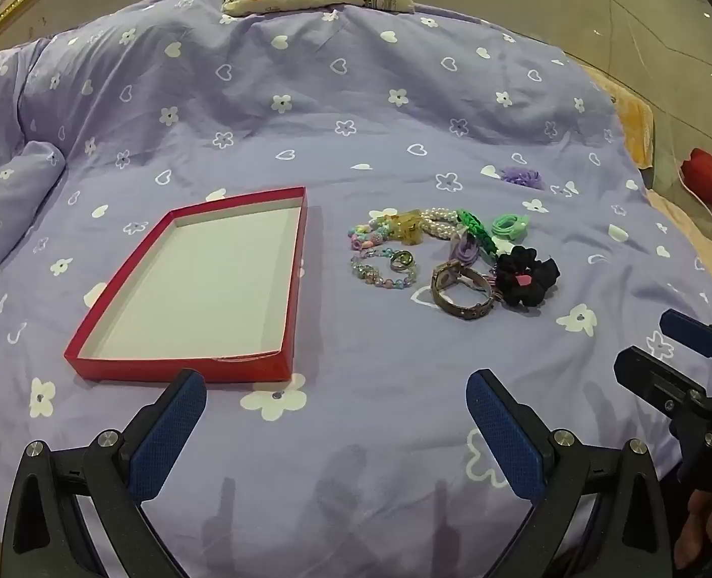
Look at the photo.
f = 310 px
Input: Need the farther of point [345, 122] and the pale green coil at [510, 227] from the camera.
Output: Point [345, 122]
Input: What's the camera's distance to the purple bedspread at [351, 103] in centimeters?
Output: 56.4 cm
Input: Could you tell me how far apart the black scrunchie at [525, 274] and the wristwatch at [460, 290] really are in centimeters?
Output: 6.8 cm
